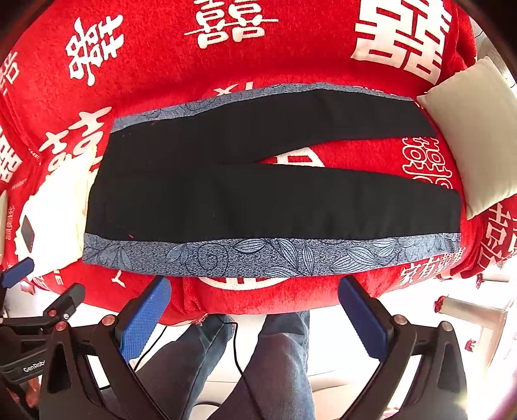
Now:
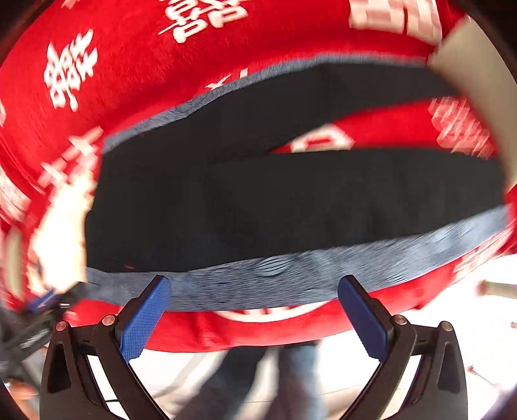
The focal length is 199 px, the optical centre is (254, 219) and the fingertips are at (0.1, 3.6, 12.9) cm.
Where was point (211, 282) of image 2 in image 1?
[201, 253]
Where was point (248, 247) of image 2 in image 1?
[235, 230]
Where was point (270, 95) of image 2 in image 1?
[268, 112]
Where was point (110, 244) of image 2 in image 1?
[115, 215]
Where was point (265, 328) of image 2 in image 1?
[239, 296]
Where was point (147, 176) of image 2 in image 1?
[155, 162]
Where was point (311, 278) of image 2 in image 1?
[278, 258]
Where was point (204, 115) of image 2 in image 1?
[210, 117]
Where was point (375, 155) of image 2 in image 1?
[349, 174]
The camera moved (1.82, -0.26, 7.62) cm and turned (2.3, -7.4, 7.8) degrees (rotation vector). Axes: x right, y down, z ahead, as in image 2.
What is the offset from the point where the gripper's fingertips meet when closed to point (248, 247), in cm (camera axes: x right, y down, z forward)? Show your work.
Same point in image 1: (235, 230)
Lens distortion: too large to triangulate
Depth by eye ≈ 21.6 cm
Right of the camera ≈ -0.6 cm
Down from the camera ≈ 3.2 cm
From the fingertips = (right, down, depth) - fingertips = (-0.6, 3.2, 21.6) - (0.1, 3.6, 12.9) = (-0.7, -0.4, 8.7) cm
Is that point where the fingertips would close? no
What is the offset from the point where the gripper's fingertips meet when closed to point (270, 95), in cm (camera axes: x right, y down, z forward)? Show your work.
Same point in image 1: (268, 112)
Lens distortion: too large to triangulate
Depth by eye ≈ 25.3 cm
Right of the camera ≈ 2.4 cm
Down from the camera ≈ -18.2 cm
From the fingertips = (right, down, depth) - fingertips = (2.4, -18.2, 25.3) - (0.1, 3.6, 12.9) = (2.3, -21.8, 12.4) cm
Is that point where the fingertips would close? no
